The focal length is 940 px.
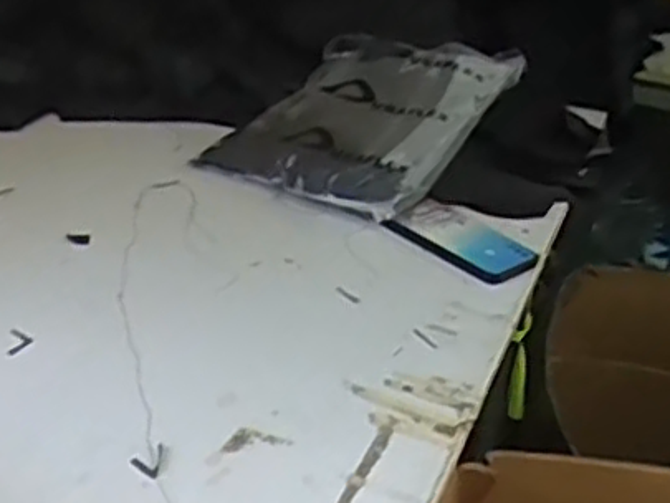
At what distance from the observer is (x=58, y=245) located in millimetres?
882

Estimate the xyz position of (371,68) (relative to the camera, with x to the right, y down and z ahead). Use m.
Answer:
(0.044, -0.223, 1.154)

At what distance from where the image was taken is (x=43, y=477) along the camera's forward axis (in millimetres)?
626

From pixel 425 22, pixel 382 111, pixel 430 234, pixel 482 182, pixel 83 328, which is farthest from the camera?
pixel 425 22

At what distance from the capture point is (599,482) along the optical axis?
92.8cm

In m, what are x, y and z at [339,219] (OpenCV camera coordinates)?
(0.005, -0.033, 0.978)

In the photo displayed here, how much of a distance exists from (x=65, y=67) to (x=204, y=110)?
0.589 ft

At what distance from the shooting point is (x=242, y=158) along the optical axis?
1.051 m

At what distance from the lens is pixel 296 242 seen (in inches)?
36.62

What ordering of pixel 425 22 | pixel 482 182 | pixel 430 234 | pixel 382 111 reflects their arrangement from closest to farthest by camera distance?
pixel 430 234 < pixel 382 111 < pixel 482 182 < pixel 425 22

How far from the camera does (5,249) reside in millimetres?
874

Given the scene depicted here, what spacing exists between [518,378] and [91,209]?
59.2cm

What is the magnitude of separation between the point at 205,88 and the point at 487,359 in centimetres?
55.1

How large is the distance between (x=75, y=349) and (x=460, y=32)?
0.872 m

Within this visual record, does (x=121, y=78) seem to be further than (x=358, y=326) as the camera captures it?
Yes

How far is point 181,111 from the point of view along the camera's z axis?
116.6 centimetres

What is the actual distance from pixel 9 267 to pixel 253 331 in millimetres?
237

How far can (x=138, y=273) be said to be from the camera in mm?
850

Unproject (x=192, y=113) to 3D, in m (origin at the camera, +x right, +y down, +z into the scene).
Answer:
(-0.176, -0.171, 1.162)

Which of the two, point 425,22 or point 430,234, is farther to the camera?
point 425,22

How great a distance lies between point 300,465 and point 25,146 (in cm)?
58.4

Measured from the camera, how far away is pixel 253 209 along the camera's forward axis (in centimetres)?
97.8

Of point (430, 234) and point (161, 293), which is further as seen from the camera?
point (430, 234)
